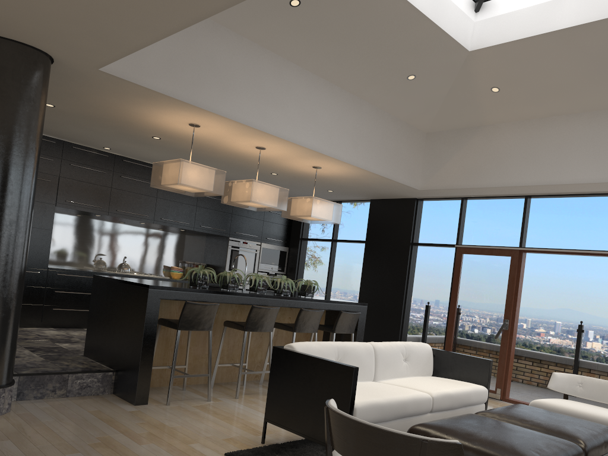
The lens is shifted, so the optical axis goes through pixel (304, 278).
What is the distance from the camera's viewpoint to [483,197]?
735cm

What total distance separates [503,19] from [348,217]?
4.30 m

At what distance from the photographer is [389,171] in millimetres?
6919

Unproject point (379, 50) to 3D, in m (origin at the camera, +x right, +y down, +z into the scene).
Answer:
(0.79, -2.38, 5.50)

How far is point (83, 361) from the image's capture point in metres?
5.15

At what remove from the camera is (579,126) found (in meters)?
6.00

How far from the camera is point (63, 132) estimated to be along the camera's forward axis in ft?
21.4

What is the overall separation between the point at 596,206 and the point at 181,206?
5.81 metres

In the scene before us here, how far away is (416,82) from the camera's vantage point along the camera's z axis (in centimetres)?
614

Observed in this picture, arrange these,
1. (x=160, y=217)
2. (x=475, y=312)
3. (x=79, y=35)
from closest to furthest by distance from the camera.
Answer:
(x=79, y=35), (x=475, y=312), (x=160, y=217)

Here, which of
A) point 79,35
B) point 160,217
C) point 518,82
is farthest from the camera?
point 160,217

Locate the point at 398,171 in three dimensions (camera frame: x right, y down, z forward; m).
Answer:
(1.28, -1.44, 7.06)

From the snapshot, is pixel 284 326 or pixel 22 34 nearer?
pixel 22 34

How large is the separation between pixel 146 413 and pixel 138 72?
2.86 m

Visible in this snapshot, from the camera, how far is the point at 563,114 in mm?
6134

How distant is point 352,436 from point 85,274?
5.92m

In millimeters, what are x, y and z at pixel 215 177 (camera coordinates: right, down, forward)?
(-906, -1030, 5347)

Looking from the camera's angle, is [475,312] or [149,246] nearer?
[475,312]

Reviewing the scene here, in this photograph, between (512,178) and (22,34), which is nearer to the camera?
(22,34)

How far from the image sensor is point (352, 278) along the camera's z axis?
896 centimetres

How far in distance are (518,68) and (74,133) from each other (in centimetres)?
526

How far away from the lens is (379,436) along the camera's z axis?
7.62ft

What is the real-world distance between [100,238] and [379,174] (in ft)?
14.4
